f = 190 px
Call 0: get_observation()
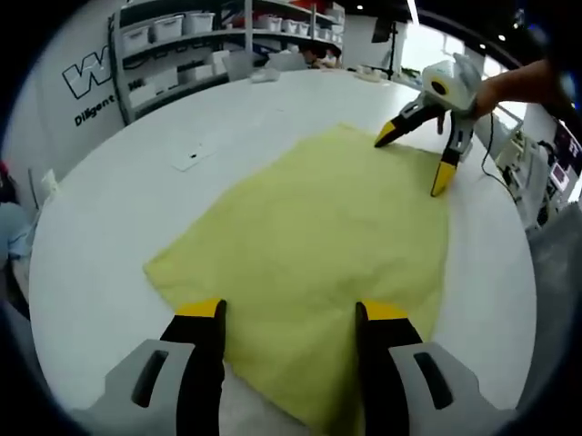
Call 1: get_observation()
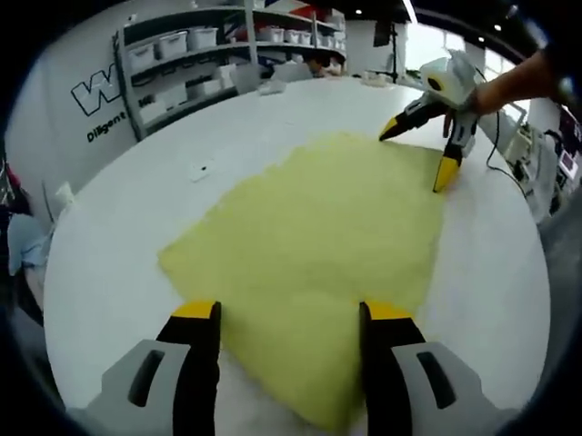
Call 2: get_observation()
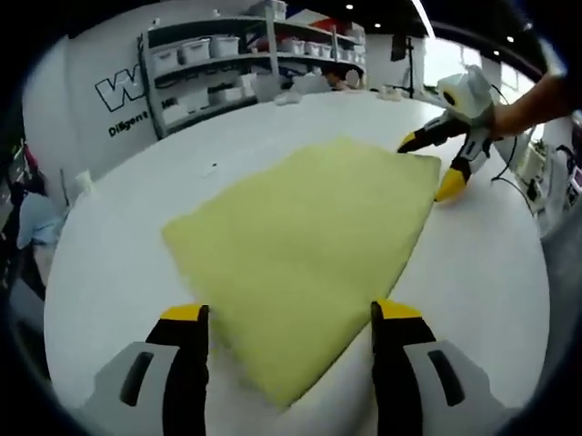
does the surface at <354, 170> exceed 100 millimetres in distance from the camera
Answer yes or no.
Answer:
yes
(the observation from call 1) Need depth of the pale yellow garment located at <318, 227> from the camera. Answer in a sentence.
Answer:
It's about 170 millimetres away.
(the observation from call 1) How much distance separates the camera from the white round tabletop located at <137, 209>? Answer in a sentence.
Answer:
It's roughly 228 millimetres from the lens.
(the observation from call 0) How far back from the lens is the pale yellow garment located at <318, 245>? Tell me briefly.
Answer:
Roughly 150 millimetres from the viewpoint.
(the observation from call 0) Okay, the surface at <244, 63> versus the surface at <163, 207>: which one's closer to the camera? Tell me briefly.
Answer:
The surface at <163, 207>, it seems.
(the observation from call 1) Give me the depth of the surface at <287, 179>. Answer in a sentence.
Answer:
It's roughly 230 millimetres from the lens.
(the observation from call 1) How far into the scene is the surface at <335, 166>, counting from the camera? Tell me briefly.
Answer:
Around 243 millimetres.
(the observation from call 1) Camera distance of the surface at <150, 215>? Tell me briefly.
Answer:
About 214 millimetres.
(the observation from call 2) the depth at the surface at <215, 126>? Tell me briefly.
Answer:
600 millimetres or so.
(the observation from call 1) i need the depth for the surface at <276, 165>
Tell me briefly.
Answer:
260 millimetres from the camera.
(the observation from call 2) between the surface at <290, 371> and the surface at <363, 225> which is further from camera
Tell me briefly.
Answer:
Farther: the surface at <363, 225>
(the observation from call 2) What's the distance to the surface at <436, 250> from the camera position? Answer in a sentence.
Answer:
It's about 150 millimetres away.
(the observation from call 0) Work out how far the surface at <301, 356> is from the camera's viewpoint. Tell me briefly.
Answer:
Approximately 91 millimetres.
